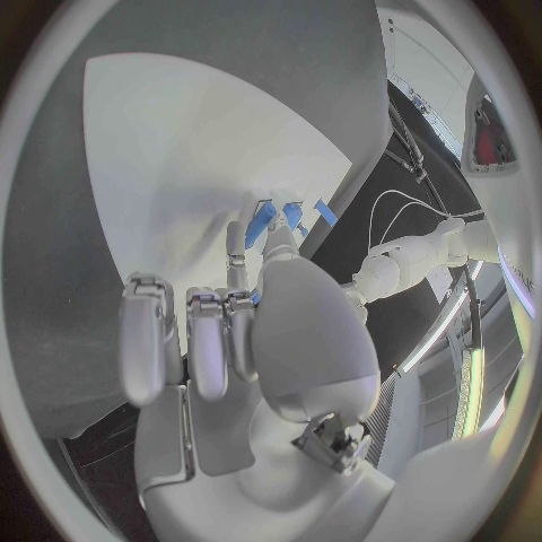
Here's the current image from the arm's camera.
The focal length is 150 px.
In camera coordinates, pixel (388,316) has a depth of 82.2 cm.
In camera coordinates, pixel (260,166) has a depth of 11.4 cm.
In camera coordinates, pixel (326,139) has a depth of 15.1 cm.
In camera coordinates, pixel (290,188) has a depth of 16.9 cm.
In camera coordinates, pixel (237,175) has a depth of 10.5 cm.
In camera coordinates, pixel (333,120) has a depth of 13.4 cm.
